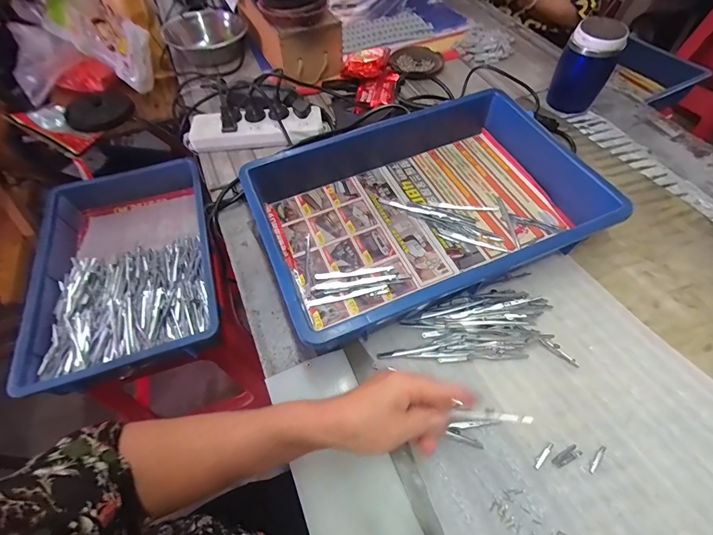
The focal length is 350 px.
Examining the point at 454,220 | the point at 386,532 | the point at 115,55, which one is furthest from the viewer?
the point at 115,55

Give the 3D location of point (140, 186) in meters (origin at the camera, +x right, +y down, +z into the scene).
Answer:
(-0.492, -0.185, 0.793)

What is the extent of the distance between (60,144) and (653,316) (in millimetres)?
1219

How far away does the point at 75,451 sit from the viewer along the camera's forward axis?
262 mm

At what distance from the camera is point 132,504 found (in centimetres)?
26.4

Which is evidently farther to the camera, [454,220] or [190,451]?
[454,220]

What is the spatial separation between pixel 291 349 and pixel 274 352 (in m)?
0.021

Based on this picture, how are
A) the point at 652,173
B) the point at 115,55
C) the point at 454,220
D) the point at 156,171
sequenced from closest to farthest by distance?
the point at 454,220 < the point at 652,173 < the point at 156,171 < the point at 115,55

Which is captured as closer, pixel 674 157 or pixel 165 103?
pixel 674 157

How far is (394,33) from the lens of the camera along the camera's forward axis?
89.1 centimetres

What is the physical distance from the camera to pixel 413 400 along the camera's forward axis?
0.934 ft

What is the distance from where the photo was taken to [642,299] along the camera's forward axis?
45.1cm

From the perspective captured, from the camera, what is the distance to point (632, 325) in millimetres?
424

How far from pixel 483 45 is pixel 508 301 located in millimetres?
692

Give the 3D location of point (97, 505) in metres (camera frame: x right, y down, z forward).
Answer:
(-0.178, 0.164, 0.240)

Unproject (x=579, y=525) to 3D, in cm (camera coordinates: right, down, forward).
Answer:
(20.6, 23.9, 32.2)

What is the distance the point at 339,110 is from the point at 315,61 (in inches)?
4.85

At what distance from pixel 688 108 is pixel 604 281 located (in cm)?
195.8

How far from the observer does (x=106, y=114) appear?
91.8 centimetres

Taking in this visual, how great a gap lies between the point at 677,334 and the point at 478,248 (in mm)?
255

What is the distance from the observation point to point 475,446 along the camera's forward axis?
35.9 cm

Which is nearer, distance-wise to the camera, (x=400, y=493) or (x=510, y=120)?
(x=400, y=493)

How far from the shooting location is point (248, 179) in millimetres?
464
